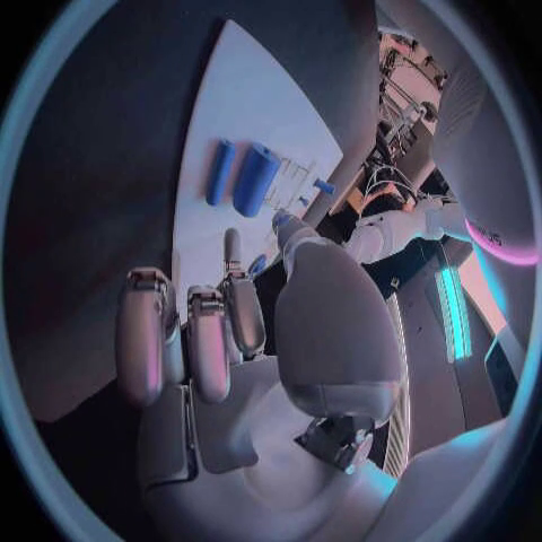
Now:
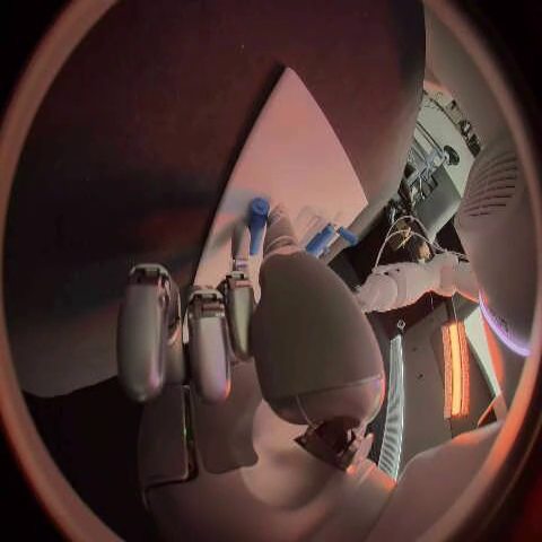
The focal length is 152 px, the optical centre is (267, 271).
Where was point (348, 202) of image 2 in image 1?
[320, 153]
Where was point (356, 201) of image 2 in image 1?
[329, 152]
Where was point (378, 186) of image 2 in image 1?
[351, 135]
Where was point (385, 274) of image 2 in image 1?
[369, 225]
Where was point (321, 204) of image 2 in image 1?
[290, 156]
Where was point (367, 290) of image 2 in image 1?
[353, 244]
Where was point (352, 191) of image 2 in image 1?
[322, 140]
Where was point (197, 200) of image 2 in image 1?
[159, 167]
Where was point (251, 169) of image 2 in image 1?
[206, 125]
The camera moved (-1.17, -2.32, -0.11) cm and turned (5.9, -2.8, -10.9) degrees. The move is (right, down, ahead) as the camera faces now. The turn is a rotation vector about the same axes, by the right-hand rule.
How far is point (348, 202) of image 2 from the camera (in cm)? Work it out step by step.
Same point in image 1: (320, 153)
Lens distortion: too large to triangulate
Depth by eye ≈ 24.4 cm
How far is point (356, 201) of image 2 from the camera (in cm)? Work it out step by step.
Same point in image 1: (329, 152)
Lens distortion: too large to triangulate
Depth by eye ≈ 26.6 cm
